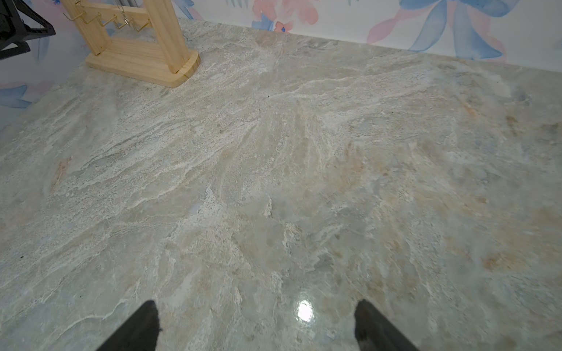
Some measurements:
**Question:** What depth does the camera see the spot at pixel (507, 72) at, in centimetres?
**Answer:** It's about 37.6 centimetres away.

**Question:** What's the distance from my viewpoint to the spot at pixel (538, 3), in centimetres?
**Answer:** About 34.0 centimetres from the camera.

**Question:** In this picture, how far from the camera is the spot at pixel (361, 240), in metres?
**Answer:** Roughly 0.262 metres.

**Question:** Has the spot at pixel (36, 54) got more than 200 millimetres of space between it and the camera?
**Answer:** yes

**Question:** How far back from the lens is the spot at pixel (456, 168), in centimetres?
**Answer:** Approximately 29.9 centimetres.

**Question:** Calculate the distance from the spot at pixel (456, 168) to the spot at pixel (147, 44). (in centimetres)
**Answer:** roughly 56.5 centimetres

